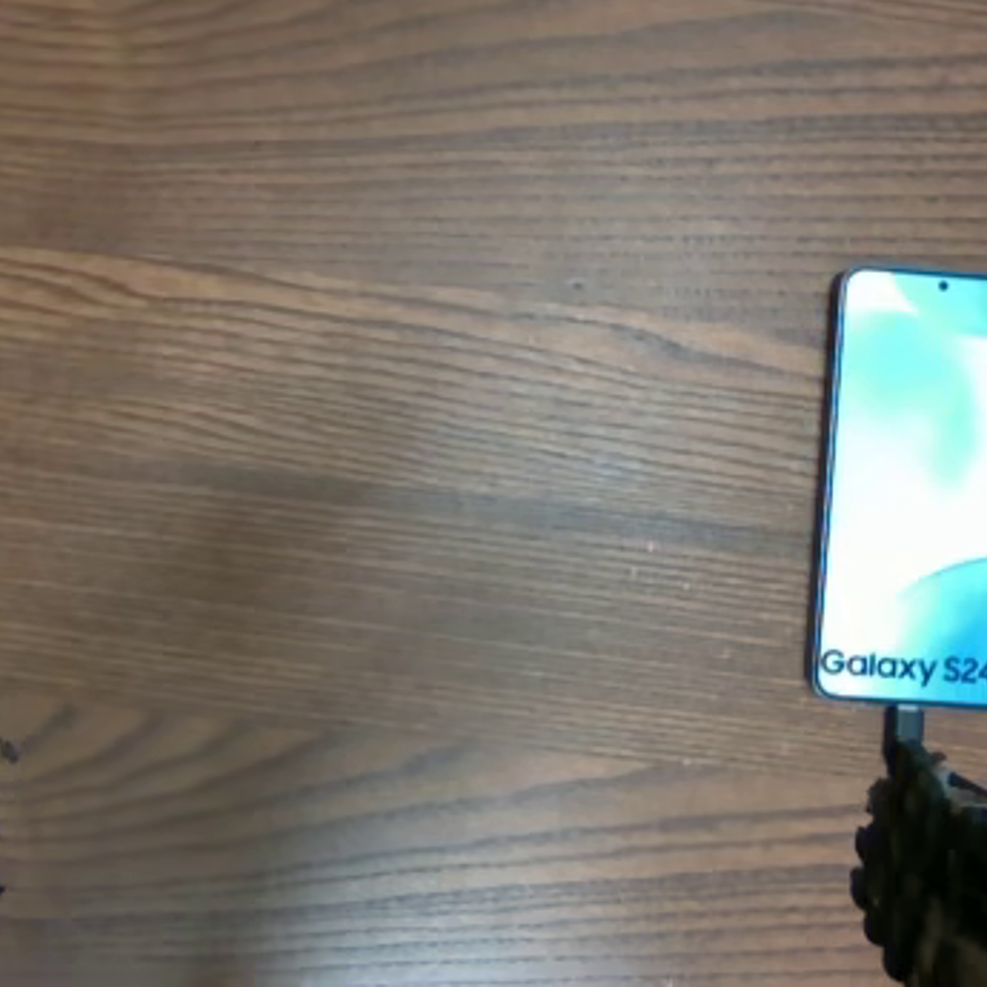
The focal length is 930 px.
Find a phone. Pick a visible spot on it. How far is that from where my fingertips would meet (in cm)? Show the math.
Where the fingertips would meet: pixel (431, 803), depth ≈ 9.5 cm
Phone: pixel (936, 330), depth ≈ 33.7 cm
Ahead = object depth - fingertip depth = 33.7 - 9.5 = 24.2 cm
Right of the fingertips ≈ 18.2 cm
Down from the fingertips ≈ -8.6 cm
Straight-line distance = √(ahead² + right² + down²) = √(24.2² + 18.2² + (-8.6)²) = 31.5 cm
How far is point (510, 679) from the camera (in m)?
0.340
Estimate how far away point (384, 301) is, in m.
0.340
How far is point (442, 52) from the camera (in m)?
0.340
